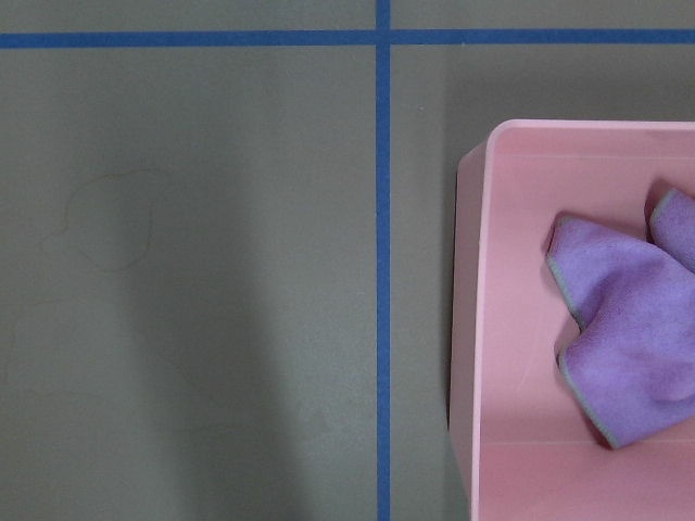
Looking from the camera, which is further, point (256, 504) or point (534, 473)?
point (256, 504)

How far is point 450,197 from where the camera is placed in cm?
36.7

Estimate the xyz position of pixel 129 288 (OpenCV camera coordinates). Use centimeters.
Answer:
(-16.2, 2.2, 37.0)

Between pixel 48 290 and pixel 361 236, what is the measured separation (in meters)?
0.234

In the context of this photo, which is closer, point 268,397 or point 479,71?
point 479,71

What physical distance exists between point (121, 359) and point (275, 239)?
0.148 m

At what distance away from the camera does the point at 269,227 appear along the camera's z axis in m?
0.366

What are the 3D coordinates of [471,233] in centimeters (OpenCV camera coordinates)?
(7.4, -1.5, 30.1)

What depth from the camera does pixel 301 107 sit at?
355mm

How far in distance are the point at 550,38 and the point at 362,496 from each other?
14.55 inches

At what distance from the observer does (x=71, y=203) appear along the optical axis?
1.184 ft

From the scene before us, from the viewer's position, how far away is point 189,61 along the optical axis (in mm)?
350

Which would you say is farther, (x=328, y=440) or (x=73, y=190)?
(x=328, y=440)

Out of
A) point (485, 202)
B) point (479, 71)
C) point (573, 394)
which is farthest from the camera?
point (573, 394)

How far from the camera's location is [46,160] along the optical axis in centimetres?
35.6

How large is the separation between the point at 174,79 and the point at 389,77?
0.151m

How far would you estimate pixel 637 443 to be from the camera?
1.286ft

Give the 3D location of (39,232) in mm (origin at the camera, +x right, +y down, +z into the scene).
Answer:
(-224, -19, 363)

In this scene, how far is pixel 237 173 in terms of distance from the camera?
36.1 cm

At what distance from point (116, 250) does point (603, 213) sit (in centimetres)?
35.7

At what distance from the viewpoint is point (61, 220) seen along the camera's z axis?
36.2 centimetres

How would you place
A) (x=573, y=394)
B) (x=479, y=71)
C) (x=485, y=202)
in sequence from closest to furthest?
1. (x=485, y=202)
2. (x=479, y=71)
3. (x=573, y=394)

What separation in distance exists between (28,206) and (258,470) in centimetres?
26.0
